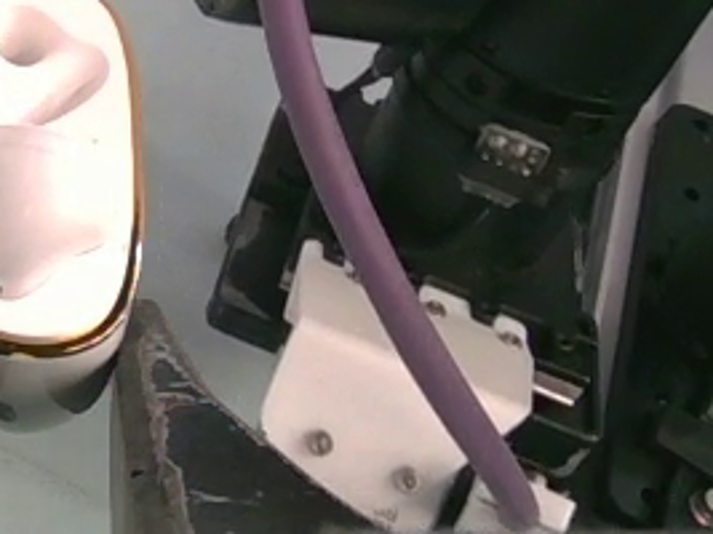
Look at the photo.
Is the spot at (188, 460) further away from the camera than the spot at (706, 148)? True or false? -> false
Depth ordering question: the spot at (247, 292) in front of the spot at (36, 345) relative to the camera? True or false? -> false
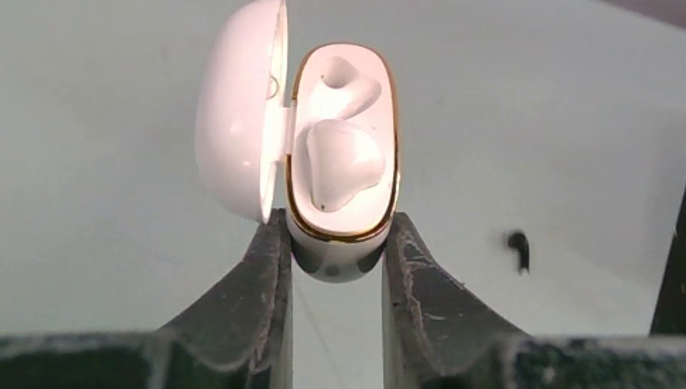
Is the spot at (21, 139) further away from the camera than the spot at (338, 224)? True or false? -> true
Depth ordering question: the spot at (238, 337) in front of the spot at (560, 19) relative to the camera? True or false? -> true
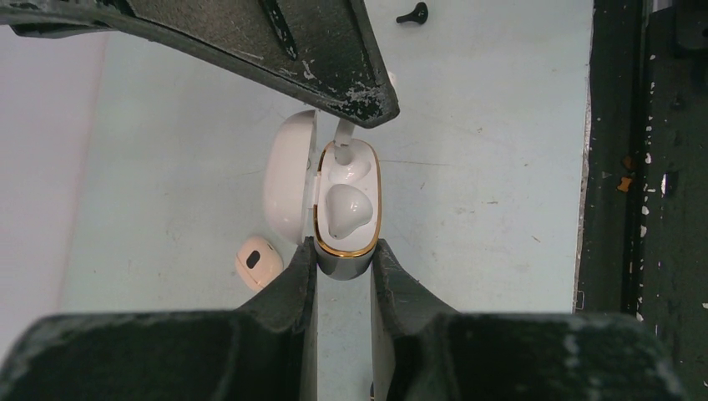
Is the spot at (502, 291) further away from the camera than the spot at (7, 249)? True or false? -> false
